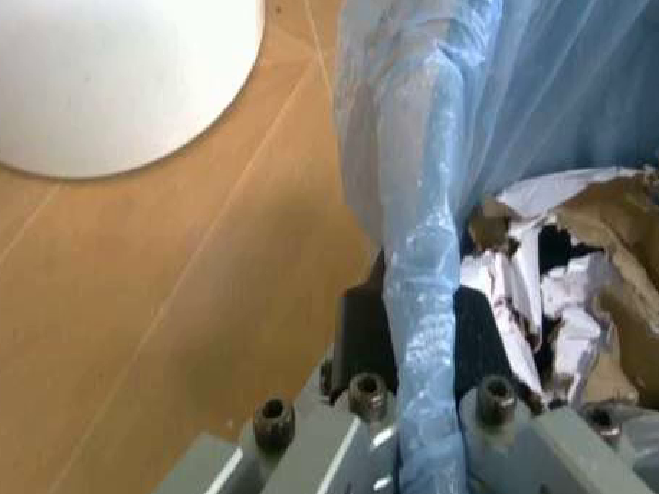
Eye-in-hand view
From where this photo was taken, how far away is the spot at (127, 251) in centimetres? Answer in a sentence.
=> It's 44.1 cm away.
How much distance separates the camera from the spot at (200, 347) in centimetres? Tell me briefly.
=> Maybe 41.2 cm.
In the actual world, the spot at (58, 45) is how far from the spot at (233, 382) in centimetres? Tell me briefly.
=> Looks like 23.2 cm.
